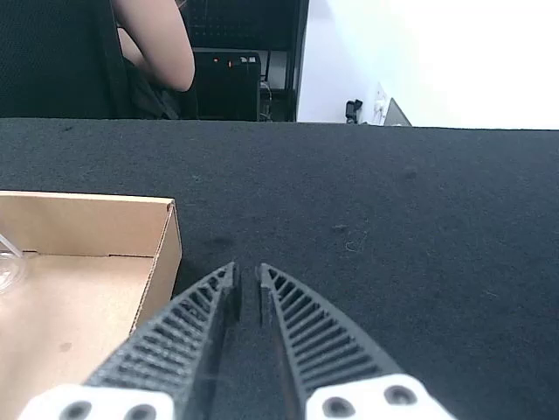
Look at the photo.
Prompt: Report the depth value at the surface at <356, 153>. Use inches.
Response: around 14.3 in

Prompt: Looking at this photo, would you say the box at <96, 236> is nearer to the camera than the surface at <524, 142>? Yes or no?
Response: yes

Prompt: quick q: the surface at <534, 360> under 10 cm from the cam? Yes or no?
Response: no

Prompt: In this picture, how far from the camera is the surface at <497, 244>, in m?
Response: around 0.284 m

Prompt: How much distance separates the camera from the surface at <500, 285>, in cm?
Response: around 25.9 cm

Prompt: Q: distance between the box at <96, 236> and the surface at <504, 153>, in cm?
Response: around 34.9 cm

